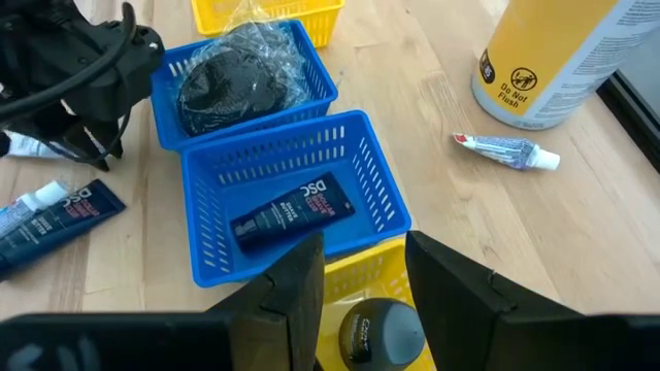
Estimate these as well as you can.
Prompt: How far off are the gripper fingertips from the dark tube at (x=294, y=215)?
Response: 17.1 centimeters

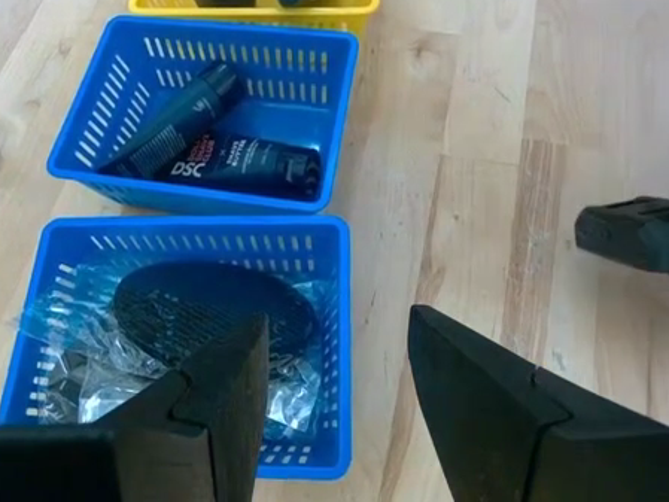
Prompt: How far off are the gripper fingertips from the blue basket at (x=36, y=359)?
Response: 17.3 centimeters

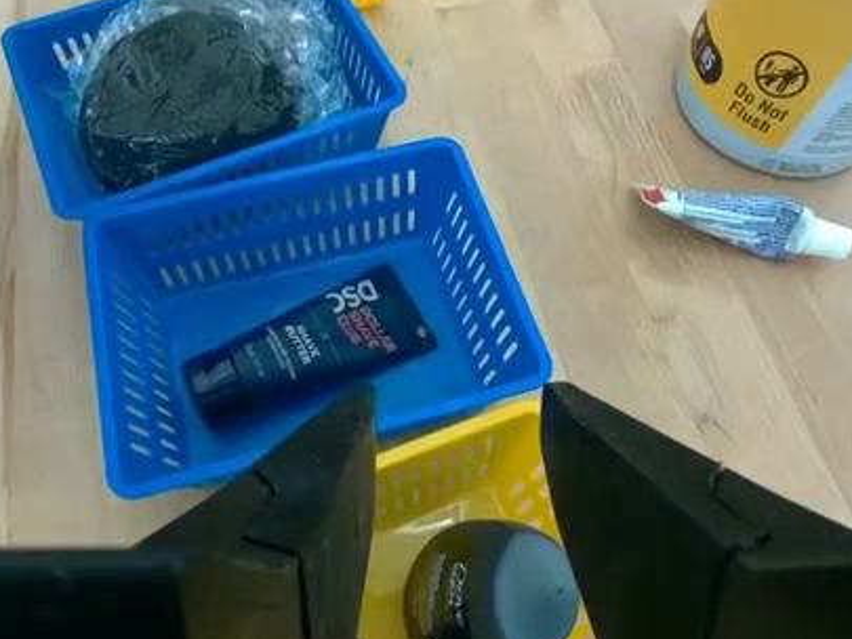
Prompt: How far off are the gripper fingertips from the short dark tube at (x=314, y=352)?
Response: 17.1 centimeters

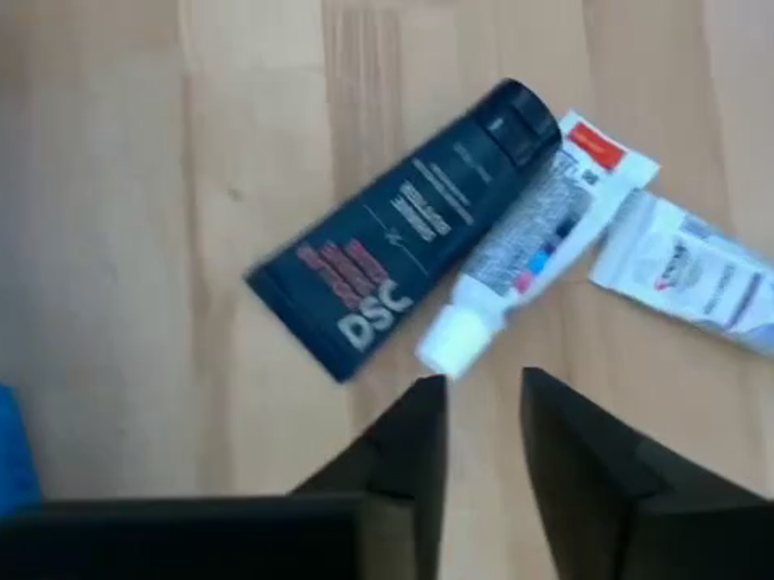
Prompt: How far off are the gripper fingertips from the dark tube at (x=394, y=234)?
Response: 6.3 centimeters

